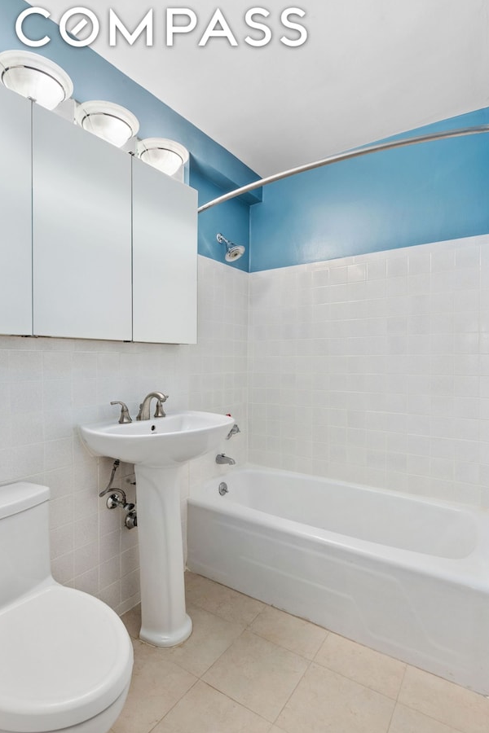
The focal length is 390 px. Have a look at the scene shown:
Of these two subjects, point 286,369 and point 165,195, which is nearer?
point 165,195

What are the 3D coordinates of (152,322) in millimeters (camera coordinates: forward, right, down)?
(1825, -429, -208)

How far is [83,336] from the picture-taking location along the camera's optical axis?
1.51 metres

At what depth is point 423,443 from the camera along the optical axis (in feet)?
7.05

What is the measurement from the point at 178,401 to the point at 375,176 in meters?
1.73

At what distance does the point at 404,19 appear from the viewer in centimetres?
151

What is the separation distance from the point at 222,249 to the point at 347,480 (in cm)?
164

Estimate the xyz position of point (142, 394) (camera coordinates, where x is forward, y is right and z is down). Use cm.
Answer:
(190, -50, 14)

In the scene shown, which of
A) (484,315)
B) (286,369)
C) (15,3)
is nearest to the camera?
(15,3)

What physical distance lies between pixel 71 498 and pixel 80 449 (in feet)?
0.64

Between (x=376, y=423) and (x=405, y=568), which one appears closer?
(x=405, y=568)

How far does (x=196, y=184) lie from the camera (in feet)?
7.57

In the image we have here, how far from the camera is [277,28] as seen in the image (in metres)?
1.57

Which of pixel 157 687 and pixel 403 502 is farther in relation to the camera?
pixel 403 502

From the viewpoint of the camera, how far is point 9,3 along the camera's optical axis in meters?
1.38

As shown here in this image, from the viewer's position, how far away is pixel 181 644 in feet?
5.44

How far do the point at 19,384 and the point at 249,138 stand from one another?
187cm

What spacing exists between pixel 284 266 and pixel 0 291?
1.81 m

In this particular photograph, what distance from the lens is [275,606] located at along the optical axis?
190 centimetres

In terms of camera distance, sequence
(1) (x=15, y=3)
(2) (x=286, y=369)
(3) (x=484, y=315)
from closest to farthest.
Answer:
(1) (x=15, y=3) < (3) (x=484, y=315) < (2) (x=286, y=369)

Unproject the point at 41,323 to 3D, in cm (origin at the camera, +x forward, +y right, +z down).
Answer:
(136, -71, -15)

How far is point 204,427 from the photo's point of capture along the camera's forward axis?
1.51 metres

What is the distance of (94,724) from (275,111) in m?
2.50
